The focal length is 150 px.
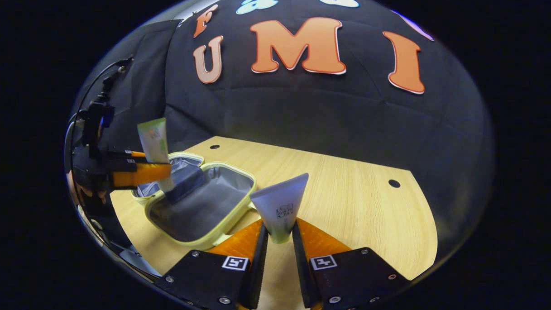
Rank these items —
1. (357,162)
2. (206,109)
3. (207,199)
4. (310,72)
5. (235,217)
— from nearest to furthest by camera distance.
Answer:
(235,217) < (207,199) < (310,72) < (357,162) < (206,109)

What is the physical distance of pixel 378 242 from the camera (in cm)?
21.4

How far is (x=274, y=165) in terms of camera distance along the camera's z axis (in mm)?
546

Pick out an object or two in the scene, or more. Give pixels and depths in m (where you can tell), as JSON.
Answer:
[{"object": "tabletop", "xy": [356, 203], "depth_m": 0.347}, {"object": "tube", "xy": [154, 146]}]

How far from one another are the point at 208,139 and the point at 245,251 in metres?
0.909

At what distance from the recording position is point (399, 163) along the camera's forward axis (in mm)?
451

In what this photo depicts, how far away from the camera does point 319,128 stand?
548mm

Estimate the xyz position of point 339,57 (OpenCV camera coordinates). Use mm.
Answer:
(212, -370, 346)

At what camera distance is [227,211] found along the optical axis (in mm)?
340

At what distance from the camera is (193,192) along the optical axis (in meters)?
0.384

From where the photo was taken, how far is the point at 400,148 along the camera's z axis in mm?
419

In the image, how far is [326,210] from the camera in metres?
0.339

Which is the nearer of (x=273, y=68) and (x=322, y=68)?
(x=322, y=68)

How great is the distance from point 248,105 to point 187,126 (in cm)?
59.4

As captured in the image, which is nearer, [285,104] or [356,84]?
[356,84]

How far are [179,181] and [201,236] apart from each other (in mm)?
188

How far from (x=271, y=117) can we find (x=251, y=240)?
577mm

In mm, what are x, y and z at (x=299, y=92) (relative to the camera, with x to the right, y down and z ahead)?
(89, -264, 492)
